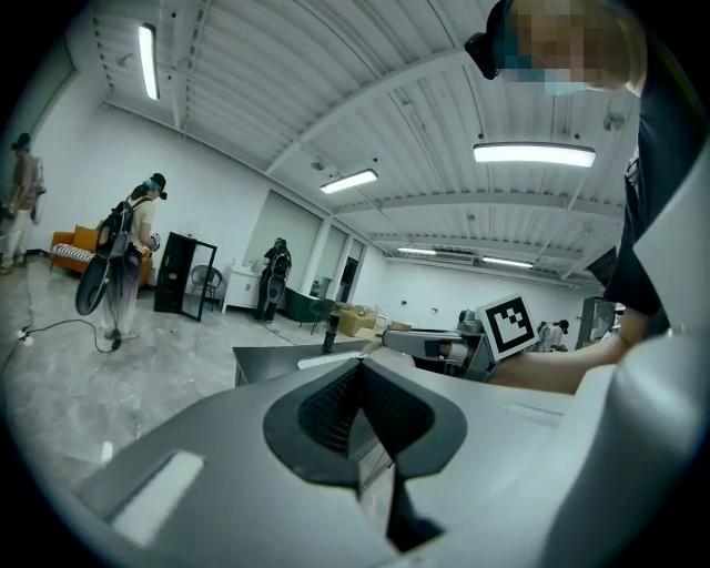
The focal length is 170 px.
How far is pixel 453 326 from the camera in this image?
442.3 centimetres

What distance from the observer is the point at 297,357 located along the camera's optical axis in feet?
1.853

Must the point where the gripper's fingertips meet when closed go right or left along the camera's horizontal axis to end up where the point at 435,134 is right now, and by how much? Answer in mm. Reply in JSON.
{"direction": "right", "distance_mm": 853}

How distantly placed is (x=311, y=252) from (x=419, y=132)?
10.954 feet

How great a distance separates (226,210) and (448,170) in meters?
3.666

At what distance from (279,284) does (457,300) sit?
4.655 metres

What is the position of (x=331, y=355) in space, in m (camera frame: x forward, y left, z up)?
(0.682, 0.111, -0.327)

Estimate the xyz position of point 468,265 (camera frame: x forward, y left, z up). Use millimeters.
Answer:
(4248, -3190, 415)

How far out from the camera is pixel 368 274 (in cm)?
495.8

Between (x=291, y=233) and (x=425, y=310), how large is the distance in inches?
170.67

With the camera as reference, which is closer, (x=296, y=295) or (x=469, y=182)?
(x=469, y=182)

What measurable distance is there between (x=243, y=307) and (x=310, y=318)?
4.577 ft

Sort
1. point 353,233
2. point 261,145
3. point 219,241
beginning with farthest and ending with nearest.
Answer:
point 353,233 → point 219,241 → point 261,145

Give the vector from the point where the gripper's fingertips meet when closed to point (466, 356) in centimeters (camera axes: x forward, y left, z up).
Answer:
(6.2, -12.6, -4.0)

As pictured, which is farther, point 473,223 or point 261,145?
point 473,223

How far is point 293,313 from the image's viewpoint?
10.884ft

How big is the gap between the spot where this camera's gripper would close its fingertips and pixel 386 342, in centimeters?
12.2

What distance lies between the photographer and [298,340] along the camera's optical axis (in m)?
2.470

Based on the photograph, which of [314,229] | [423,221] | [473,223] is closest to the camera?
[473,223]

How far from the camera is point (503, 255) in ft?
11.668

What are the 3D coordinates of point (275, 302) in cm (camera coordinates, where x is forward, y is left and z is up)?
(269.0, 139.3, -38.0)

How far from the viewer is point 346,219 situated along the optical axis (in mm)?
4317

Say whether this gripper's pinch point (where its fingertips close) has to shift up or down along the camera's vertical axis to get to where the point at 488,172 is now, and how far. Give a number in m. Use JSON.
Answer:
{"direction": "up", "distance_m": 1.420}

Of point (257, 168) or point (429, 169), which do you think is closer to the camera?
point (429, 169)

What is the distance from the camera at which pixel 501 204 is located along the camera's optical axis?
5.796 feet

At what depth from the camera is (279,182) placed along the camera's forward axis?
2.892 meters

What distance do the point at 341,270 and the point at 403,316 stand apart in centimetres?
251.8
